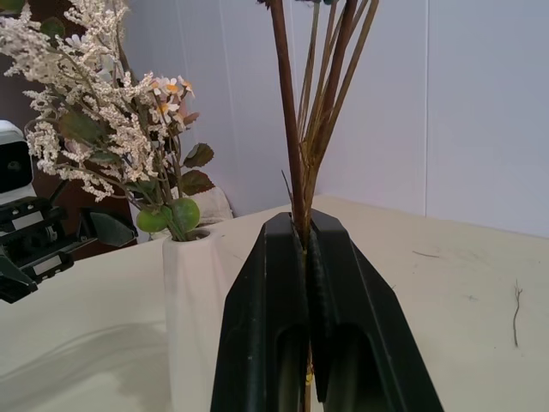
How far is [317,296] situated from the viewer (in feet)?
0.224

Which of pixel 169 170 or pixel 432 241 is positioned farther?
pixel 432 241

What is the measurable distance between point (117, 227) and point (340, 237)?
0.220 m

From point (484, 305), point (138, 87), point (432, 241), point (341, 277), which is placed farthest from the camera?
point (432, 241)

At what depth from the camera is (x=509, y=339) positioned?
0.326m

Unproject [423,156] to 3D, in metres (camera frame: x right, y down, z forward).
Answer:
(0.311, -0.099, 0.683)

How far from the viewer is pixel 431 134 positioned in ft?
2.147

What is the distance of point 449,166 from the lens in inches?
25.41

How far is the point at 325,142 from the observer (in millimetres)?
85

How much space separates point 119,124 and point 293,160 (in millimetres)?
164

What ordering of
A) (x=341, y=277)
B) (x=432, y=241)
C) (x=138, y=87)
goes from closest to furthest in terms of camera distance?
(x=341, y=277) < (x=138, y=87) < (x=432, y=241)

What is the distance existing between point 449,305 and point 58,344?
1.516ft

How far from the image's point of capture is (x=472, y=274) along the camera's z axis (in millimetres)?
459

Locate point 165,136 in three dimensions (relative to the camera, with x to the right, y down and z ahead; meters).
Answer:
(-0.071, -0.047, 0.231)

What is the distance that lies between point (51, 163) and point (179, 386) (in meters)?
0.181

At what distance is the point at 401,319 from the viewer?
2.43 inches

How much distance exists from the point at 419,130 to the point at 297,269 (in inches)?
27.31

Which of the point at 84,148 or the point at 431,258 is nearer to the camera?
the point at 84,148

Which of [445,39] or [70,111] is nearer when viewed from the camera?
[70,111]

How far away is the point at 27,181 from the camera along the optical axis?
0.249m

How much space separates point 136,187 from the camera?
226 millimetres

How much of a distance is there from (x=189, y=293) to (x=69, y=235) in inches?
4.10

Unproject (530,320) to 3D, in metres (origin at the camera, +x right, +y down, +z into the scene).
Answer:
(0.274, 0.121, 0.351)
